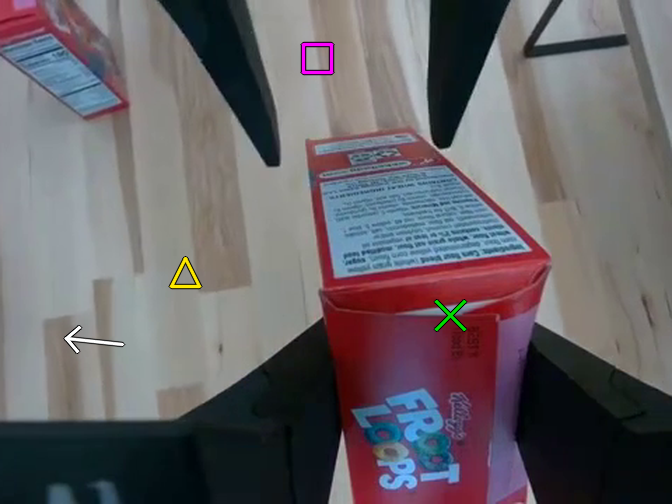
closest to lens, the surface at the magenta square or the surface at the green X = the surface at the green X
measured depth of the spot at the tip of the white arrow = 400 millimetres
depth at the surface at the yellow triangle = 406 millimetres
